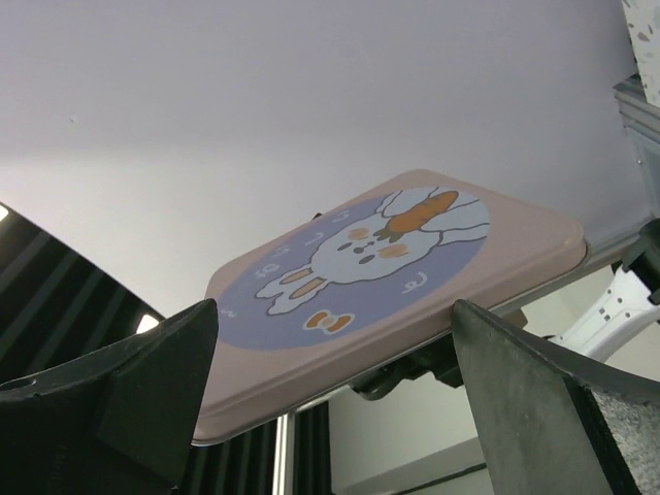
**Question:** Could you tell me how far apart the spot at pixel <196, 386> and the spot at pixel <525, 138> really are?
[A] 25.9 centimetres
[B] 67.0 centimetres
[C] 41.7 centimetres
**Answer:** B

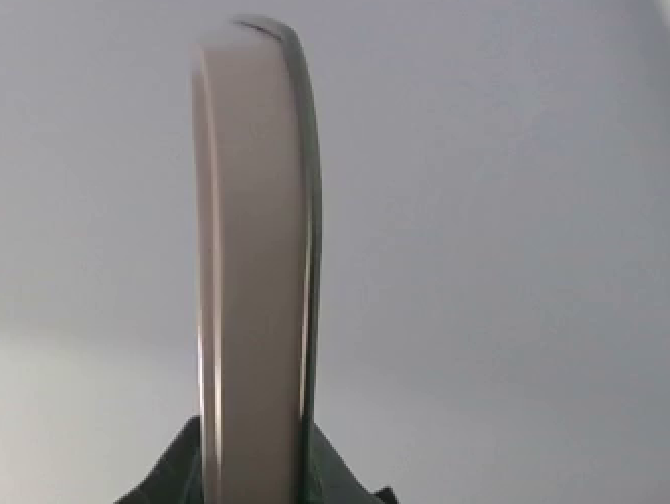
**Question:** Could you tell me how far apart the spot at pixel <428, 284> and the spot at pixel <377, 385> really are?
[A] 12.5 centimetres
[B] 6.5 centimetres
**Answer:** A

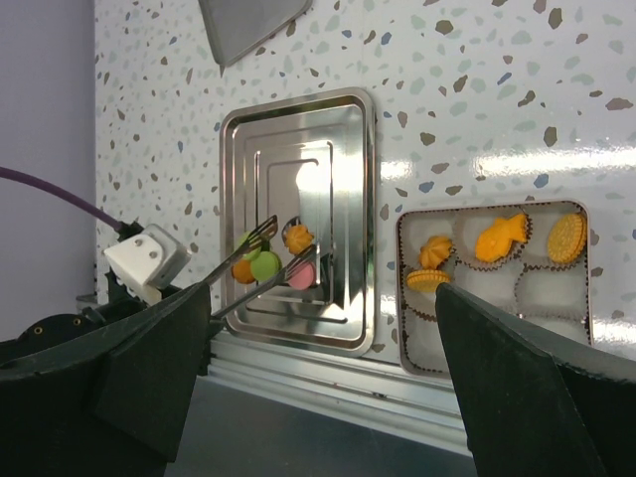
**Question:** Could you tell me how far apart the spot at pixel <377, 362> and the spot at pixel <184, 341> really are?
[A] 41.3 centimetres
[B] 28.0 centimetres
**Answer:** A

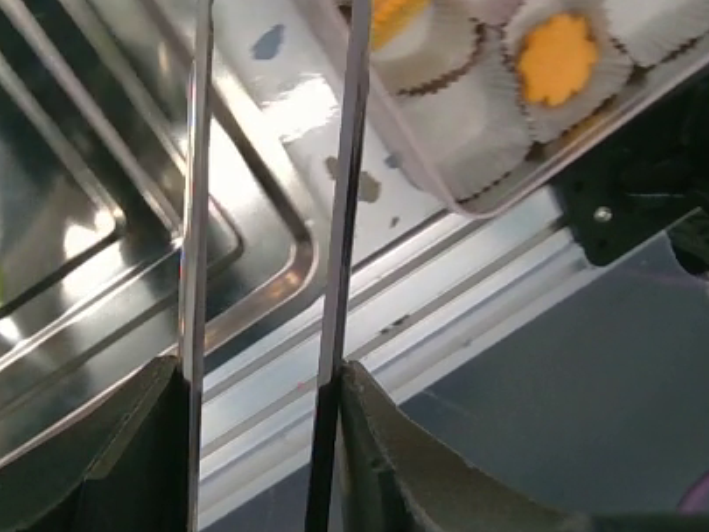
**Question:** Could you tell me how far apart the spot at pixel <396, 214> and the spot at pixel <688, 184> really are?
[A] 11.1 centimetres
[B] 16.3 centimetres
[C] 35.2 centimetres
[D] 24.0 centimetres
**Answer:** B

